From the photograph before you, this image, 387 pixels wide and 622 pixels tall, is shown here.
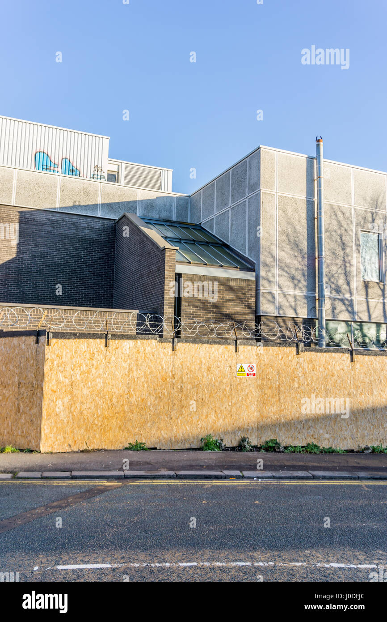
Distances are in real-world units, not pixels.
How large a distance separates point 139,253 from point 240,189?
16.4 ft

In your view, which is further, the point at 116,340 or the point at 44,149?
the point at 44,149

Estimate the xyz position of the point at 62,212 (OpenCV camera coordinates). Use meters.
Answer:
(-5.67, -4.26, 20.12)

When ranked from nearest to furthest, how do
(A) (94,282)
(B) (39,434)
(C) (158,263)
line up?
(B) (39,434)
(C) (158,263)
(A) (94,282)

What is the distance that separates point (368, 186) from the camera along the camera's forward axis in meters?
19.6

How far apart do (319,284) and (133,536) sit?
14.1 meters

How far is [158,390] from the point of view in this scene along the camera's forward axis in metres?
11.1

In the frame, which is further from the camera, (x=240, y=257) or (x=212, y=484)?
(x=240, y=257)

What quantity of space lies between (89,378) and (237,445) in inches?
162

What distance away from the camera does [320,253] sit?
1798 cm

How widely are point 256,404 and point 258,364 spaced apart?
41.0 inches

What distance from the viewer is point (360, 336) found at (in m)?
18.8

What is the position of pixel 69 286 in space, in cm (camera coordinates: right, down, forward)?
(-528, -106, 1988)

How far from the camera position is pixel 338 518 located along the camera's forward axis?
6566 millimetres

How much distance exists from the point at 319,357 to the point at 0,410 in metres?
8.16

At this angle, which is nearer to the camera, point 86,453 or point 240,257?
point 86,453

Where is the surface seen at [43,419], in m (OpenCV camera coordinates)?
(-3.27, 2.36, 10.13)

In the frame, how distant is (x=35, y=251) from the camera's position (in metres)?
19.4

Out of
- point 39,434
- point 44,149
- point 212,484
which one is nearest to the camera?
point 212,484

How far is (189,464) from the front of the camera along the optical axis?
9773 mm

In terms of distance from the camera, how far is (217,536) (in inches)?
220

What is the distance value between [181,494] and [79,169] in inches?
916

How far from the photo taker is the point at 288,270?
1766 cm
